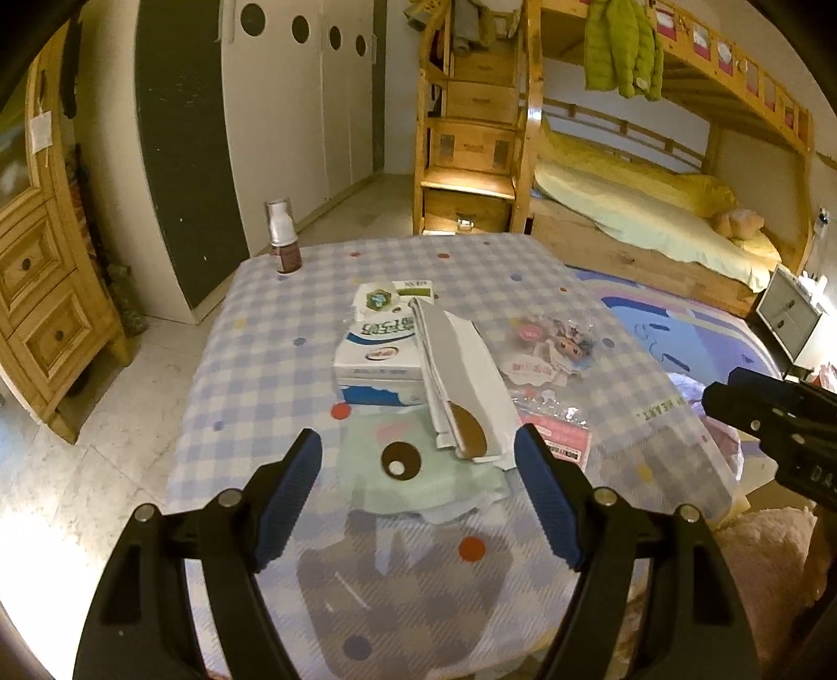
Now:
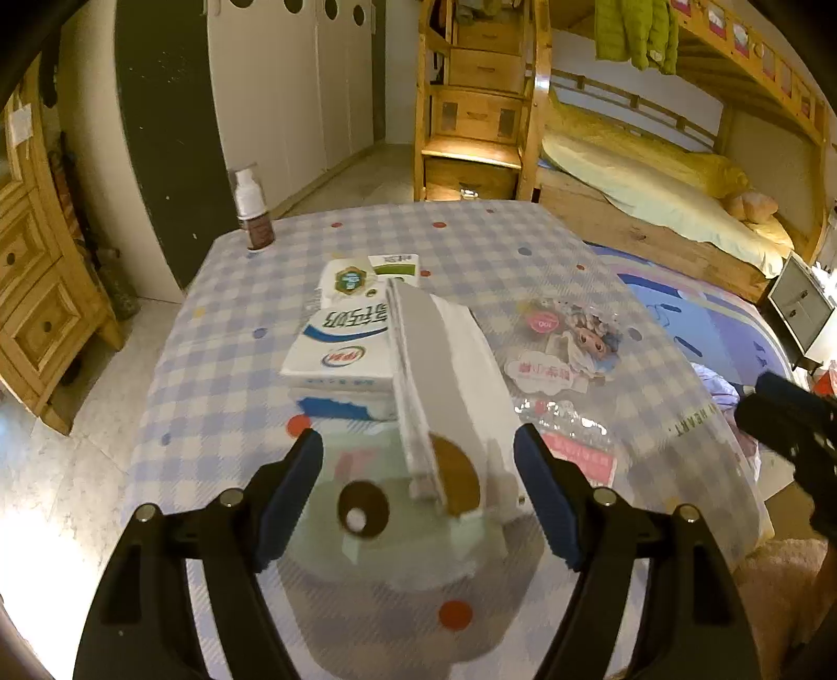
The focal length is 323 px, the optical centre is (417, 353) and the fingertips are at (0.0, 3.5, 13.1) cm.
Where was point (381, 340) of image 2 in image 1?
[409, 342]
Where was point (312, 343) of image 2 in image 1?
[355, 345]
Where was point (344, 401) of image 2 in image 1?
[381, 388]
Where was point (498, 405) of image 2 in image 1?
[497, 390]
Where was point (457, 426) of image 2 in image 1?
[468, 400]
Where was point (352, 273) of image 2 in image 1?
[379, 294]
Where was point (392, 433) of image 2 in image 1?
[418, 411]
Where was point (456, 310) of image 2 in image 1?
[463, 323]
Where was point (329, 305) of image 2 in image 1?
[362, 319]
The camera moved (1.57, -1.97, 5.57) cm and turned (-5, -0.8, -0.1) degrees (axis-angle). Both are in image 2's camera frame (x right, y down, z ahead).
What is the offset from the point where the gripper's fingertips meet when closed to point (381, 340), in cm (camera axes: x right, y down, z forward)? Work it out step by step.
Same point in image 1: (409, 342)
Lens distortion: small
Without the rotation = (409, 342) rotated by (5, 0.8, 0.1) degrees = (414, 314)
Disparity in x = 414 - 381 = 33 px
Pixels from centre = 414 - 417 = -3 px
Depth = (focal length * move right - pixels from centre * move ahead) / disparity = (323 * 1.57 - (-3) * 5.57) / 33 = (507.11 - (-16.71)) / 33 = 523.82 / 33 = 15.9 cm
Right of the camera = (x - centre x) * depth / focal length = (381 - 417) * 15.9 / 323 = -1.8 cm
Down from the camera = (y - centre y) * depth / focal length = (340 - 353) * 15.9 / 323 = -0.6 cm
From the fingertips = (right, down, depth) - fingertips = (-1.8, -0.6, 15.9) - (0.0, 3.5, 13.1) = (-1.8, -4.1, 2.8) cm
Between the fingers? no
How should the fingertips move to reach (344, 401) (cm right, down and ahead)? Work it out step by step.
Same point in image 1: (381, 388)
Lens distortion: small
Without the rotation = (381, 388) rotated by (5, 0.8, 0.1) degrees = (386, 360)
Disparity in x = 386 - 344 = 42 px
Pixels from centre = 386 - 417 = -31 px
Depth = (focal length * move right - pixels from centre * move ahead) / disparity = (323 * 1.57 - (-31) * 5.57) / 42 = (507.11 - (-172.67)) / 42 = 679.78 / 42 = 16.2 cm
Right of the camera ~ -3.8 cm
Down from the camera ~ 2.5 cm
From the fingertips = (right, down, depth) - fingertips = (-3.8, 2.5, 16.2) - (0.0, 3.5, 13.1) = (-3.8, -1.0, 3.1) cm
Between the fingers? no
